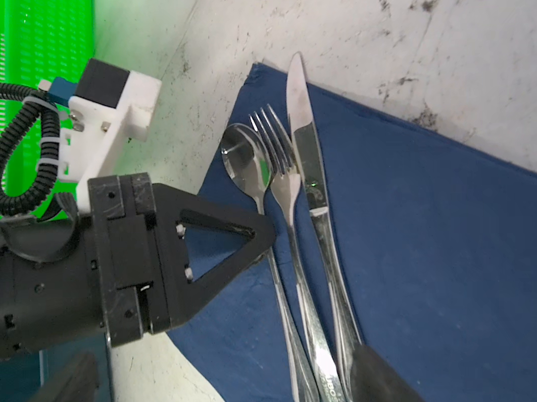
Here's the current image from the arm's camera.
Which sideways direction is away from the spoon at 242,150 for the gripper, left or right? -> left
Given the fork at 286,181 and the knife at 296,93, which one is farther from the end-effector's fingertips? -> knife
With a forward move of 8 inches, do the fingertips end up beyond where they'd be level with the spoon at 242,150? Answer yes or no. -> Yes.
